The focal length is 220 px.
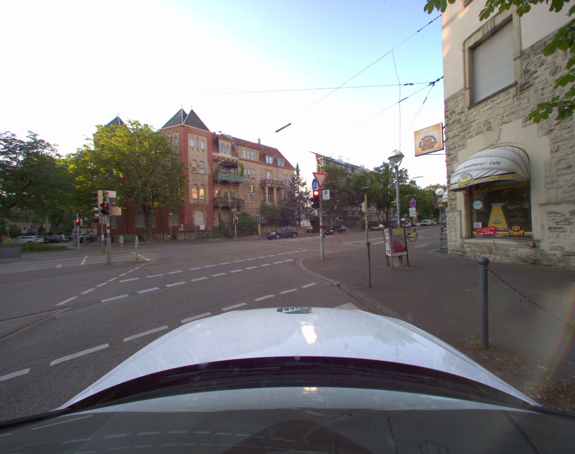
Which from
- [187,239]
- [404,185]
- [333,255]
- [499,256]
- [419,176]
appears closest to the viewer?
[499,256]

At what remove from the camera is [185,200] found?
104ft

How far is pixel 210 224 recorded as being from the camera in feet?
112

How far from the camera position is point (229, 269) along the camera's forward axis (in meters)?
7.95

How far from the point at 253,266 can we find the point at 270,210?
28219 mm

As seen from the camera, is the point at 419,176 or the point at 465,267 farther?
the point at 419,176

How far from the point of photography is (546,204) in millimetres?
5564

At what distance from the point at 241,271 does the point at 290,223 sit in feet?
110

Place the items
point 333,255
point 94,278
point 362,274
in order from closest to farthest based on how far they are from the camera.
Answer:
point 362,274 → point 94,278 → point 333,255

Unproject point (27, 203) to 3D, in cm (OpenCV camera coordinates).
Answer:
(-2621, -216, 2133)

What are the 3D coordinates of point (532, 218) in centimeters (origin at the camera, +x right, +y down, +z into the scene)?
(660, -21, 590)

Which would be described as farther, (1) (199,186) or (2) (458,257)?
(1) (199,186)

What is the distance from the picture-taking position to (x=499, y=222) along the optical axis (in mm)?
7002

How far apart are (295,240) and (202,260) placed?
13.2 meters

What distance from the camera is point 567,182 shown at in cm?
524

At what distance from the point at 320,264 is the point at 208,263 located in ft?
16.7

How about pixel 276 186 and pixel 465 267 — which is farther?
pixel 276 186

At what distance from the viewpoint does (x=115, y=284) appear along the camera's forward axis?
6.37 meters

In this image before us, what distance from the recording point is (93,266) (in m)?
9.56

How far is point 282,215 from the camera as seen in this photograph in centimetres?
4020

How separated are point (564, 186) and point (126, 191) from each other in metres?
31.6

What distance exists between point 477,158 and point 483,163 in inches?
11.8

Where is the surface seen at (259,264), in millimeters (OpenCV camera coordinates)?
(-1369, 1620, 9085)
